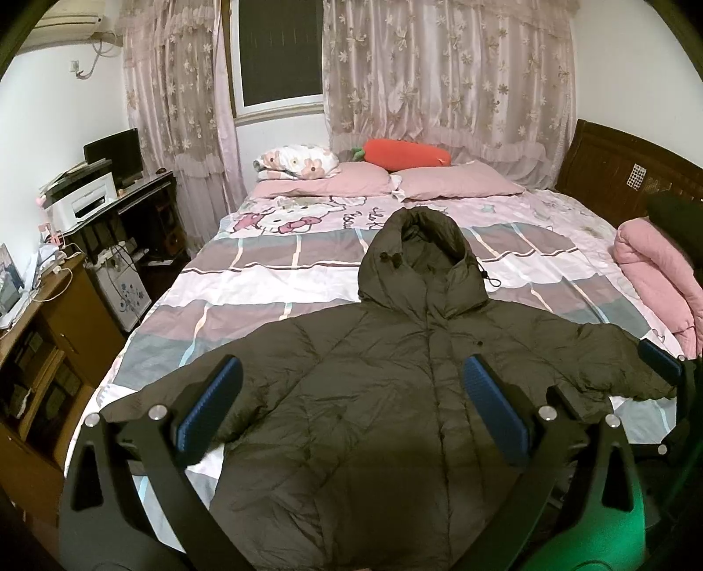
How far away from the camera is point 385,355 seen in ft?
1.347

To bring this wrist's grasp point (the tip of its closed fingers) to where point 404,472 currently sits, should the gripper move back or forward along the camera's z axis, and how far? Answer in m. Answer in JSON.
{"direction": "forward", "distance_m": 0.129}

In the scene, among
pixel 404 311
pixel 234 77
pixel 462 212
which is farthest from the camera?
pixel 234 77

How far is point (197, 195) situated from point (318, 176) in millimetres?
892

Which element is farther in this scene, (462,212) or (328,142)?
(328,142)

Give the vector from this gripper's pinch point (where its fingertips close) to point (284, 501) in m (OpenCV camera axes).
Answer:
(-0.083, 0.217, 0.094)

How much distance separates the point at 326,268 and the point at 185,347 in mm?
389

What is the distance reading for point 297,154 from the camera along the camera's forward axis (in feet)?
3.793

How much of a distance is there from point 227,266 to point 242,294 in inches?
6.77

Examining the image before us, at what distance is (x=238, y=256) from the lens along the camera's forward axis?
2.484 feet

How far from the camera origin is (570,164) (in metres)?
1.280

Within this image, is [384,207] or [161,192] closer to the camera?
[384,207]

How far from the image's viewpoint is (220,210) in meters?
1.583

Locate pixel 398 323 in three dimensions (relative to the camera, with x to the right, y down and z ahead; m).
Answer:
(0.075, 0.071, 0.461)

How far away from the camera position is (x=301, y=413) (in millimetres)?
324

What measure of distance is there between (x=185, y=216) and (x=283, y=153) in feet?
3.225

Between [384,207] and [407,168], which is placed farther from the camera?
[407,168]

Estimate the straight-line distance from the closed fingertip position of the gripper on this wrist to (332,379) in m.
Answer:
0.265

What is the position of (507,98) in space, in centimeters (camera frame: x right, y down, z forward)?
(94.3, -115.5, 117.3)

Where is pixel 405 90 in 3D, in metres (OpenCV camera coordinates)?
(0.288, -1.114, 1.238)

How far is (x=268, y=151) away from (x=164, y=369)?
3.750 feet

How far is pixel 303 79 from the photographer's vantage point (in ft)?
4.223

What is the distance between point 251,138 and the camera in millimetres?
1445

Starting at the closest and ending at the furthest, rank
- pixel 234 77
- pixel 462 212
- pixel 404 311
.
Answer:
pixel 404 311
pixel 462 212
pixel 234 77

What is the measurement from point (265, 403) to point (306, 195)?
1.044 m

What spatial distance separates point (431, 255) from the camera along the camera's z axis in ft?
2.119

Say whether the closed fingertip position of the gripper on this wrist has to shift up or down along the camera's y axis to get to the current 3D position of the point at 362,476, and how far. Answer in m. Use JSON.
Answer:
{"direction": "down", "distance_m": 0.196}
